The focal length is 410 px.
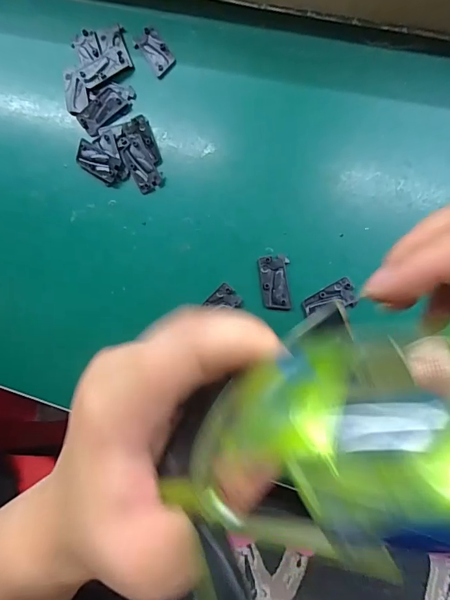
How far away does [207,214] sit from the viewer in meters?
0.270

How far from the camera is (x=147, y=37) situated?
0.277 m

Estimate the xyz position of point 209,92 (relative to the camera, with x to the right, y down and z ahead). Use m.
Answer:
(-0.011, -0.139, 0.275)

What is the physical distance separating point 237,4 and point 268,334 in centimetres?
24.1

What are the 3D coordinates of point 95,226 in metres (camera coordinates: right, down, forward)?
(-0.088, -0.050, 0.280)

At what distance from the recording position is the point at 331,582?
0.205 meters

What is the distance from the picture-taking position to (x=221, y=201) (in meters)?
0.269

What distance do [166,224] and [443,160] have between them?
0.176 m

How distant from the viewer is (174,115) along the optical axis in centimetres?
27.7

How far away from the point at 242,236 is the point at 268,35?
13.1 cm

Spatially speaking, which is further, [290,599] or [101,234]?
[101,234]

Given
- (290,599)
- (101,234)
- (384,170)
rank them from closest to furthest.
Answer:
(290,599) → (384,170) → (101,234)

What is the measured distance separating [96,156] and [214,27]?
0.379 ft

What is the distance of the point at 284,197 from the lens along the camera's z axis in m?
0.263

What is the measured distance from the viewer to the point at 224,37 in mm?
271

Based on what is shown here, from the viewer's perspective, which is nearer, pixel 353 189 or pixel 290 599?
pixel 290 599

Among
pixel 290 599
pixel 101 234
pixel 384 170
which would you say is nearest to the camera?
pixel 290 599

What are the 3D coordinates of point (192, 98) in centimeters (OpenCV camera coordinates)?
(-2.2, -13.5, 27.6)

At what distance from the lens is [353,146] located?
0.256m

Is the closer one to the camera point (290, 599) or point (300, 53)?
point (290, 599)

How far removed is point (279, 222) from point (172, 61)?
0.132 meters

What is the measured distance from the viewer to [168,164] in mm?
275

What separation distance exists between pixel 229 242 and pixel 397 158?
115 millimetres
